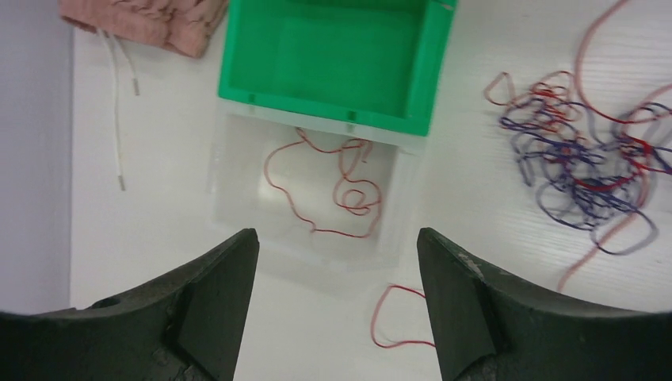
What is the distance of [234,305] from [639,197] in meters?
0.324

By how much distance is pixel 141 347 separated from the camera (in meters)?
0.062

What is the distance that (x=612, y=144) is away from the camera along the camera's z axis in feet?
0.912

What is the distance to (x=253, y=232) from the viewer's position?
0.142 m

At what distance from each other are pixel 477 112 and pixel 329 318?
10.18 inches

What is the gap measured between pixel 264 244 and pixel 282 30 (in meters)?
0.216

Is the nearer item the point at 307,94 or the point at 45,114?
the point at 307,94

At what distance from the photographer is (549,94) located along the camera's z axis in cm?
28.8

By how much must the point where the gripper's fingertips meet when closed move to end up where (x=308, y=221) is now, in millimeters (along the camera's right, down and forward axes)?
(-33, 13, 216)

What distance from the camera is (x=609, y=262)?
0.289 metres

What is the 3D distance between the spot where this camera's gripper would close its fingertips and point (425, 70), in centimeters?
18.9

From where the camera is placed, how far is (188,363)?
0.266ft

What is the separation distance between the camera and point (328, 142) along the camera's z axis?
34.9 cm

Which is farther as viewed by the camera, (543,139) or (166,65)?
(166,65)

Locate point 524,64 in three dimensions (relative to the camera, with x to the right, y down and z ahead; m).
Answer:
(0.156, -0.108, 0.291)

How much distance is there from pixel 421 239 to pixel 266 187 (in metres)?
0.263

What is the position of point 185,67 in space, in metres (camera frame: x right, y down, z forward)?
(-0.180, -0.143, 0.394)

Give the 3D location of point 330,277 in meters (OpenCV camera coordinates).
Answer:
(-0.012, 0.092, 0.368)

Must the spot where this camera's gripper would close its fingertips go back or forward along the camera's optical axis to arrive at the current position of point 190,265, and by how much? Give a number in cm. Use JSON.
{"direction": "back", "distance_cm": 4.8}

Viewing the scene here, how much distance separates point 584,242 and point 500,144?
0.361 feet

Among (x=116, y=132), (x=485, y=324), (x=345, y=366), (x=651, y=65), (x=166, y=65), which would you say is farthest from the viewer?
(x=116, y=132)

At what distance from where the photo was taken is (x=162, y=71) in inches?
15.93

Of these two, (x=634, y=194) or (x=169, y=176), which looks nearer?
(x=634, y=194)

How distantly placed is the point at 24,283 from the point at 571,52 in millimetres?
683

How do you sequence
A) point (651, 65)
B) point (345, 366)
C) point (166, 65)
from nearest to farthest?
point (651, 65)
point (345, 366)
point (166, 65)

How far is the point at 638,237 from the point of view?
28.0 centimetres

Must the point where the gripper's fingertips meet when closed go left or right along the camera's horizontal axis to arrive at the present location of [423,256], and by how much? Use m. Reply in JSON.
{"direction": "right", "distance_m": 0.035}
